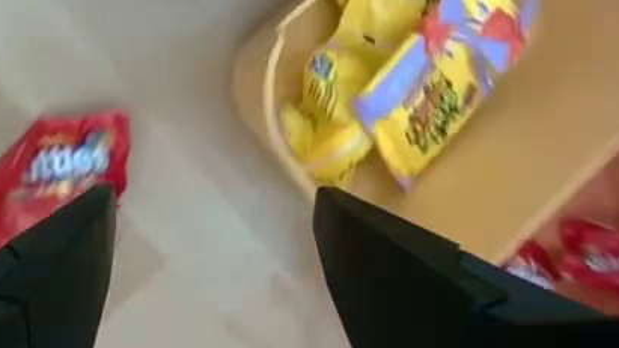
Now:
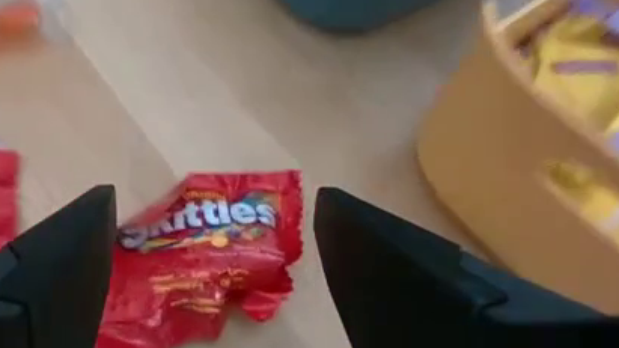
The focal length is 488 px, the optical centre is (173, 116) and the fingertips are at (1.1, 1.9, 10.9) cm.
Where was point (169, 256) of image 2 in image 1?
[29, 203]
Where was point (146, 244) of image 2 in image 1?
[10, 194]
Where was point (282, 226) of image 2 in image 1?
[112, 164]
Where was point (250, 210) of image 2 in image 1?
[89, 155]
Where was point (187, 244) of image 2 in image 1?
[41, 195]
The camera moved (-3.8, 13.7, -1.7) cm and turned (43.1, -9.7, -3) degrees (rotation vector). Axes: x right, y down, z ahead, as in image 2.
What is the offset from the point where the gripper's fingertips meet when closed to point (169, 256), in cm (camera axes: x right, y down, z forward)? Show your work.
Same point in image 1: (29, 203)
Lens distortion: small
Corrected for the turn = (29, 203) rotated by (-43.1, 9.7, 3) degrees = (41, 732)
Parallax in y = 732 - 256 = 476 px
Pixels from centre = 732 - 116 = 616 px
Depth = (focal length * move down - pixels from centre * move ahead) / parallax = (488 * 13.7 - 616 * (-1.7)) / 476 = (6685.6 - (-1047.2)) / 476 = 7732.8 / 476 = 16.2 cm
Right of the camera = (x - centre x) * depth / focal length = (169 - 173) * 16.2 / 488 = -0.1 cm
Down from the camera = (y - centre y) * depth / focal length = (256 - 116) * 16.2 / 488 = 4.6 cm
Offset = (right, down, depth) - fingertips = (-0.1, 4.6, 16.2) - (1.1, 1.9, 10.9) = (-1.2, 2.7, 5.3) cm
Between the fingers? no
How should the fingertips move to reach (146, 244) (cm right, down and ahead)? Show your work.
Same point in image 1: (10, 194)
Lens distortion: small
Corrected for the turn = (10, 194) rotated by (-43.1, 9.7, 3) degrees = (18, 705)
Parallax in y = 705 - 244 = 461 px
Pixels from centre = 705 - 116 = 589 px
Depth = (focal length * move down - pixels from centre * move ahead) / parallax = (488 * 13.7 - 589 * (-1.7)) / 461 = (6685.6 - (-1001.3)) / 461 = 7686.9 / 461 = 16.7 cm
Right of the camera = (x - centre x) * depth / focal length = (146 - 173) * 16.7 / 488 = -0.9 cm
Down from the camera = (y - centre y) * depth / focal length = (244 - 116) * 16.7 / 488 = 4.4 cm
Offset = (right, down, depth) - fingertips = (-0.9, 4.4, 16.7) - (1.1, 1.9, 10.9) = (-2.0, 2.5, 5.8) cm
Between the fingers? no
